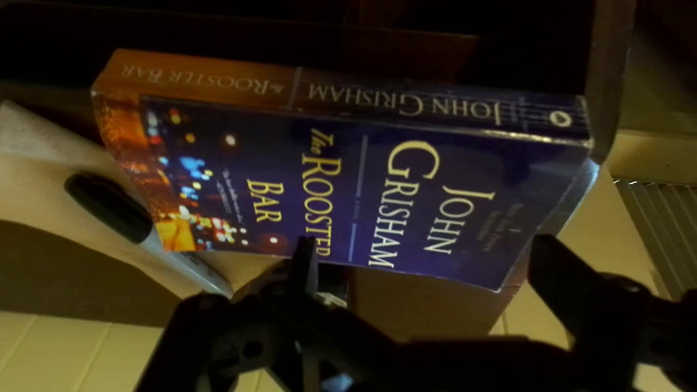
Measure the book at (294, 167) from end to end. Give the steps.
Real size ≈ 18.8 cm
Edge pixels: (107, 148), (562, 196)
Size in the image = √((562 − 107)² + (196 − 148)²) = 458 px
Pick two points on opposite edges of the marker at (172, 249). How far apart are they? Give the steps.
Real size ≈ 12.6 cm
Edge pixels: (72, 175), (232, 293)
Size in the image = √((232 − 72)² + (293 − 175)²) = 199 px
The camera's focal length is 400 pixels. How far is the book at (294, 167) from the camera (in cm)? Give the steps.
Distance from the camera = focal length × real size ÷ size in the image = 400 × 18.8 ÷ 458 = 16.4 cm
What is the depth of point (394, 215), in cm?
18.4
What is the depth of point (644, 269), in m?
0.488
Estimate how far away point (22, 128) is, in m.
0.192
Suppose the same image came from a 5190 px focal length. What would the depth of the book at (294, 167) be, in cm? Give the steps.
Distance from the camera = focal length × real size ÷ size in the image = 5190 × 18.8 ÷ 458 = 213.0 cm
